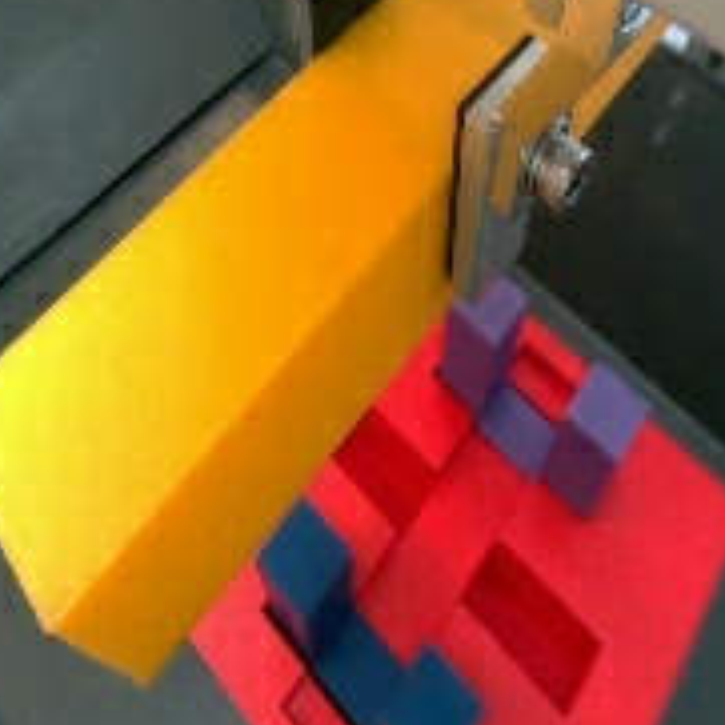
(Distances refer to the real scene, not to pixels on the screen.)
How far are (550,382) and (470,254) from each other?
0.271m

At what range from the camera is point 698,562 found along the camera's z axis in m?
0.319

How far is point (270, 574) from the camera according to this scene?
0.263 m

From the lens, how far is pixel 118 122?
19.16 inches

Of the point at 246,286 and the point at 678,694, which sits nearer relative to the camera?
the point at 246,286

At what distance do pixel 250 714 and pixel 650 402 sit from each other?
0.291 m

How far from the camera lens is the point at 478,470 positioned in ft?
1.150

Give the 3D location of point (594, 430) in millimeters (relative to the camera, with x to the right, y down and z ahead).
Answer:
(108, 23, 287)

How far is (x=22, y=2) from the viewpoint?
44.5cm

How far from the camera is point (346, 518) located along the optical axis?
0.330 meters

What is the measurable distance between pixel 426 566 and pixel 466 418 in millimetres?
66

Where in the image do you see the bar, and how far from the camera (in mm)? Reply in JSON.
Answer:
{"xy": [258, 294], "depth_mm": 103}

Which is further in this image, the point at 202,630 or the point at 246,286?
the point at 202,630

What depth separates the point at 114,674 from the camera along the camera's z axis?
0.351 meters

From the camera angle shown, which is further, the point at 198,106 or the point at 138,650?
the point at 198,106

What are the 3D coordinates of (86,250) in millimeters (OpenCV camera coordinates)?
(-207, -63, 468)

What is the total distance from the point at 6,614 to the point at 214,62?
0.349 metres

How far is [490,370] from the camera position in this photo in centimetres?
32.2
